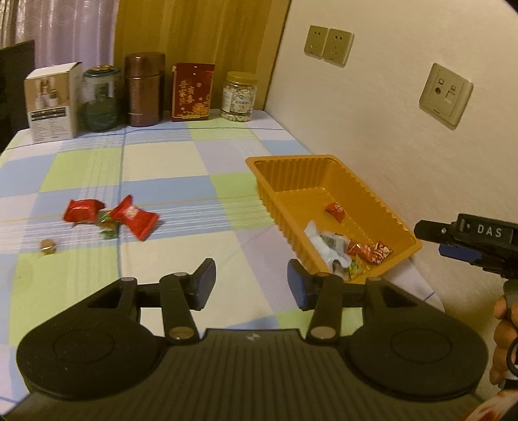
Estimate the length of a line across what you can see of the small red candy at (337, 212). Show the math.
Actual size ≈ 3.7 cm
Opposite edges: (328, 204), (343, 217)
Size in pixels = √((343 − 328)² + (217 − 204)²) = 20 px
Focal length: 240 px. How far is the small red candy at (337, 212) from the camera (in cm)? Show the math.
Depth = focal length × actual size ÷ size in pixels = 240 × 3.7 ÷ 20 = 44.4 cm
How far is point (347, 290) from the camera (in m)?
0.091
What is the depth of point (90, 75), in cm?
42.8
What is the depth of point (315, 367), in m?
0.047
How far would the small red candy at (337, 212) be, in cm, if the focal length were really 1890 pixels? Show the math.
Depth = focal length × actual size ÷ size in pixels = 1890 × 3.7 ÷ 20 = 349.6 cm
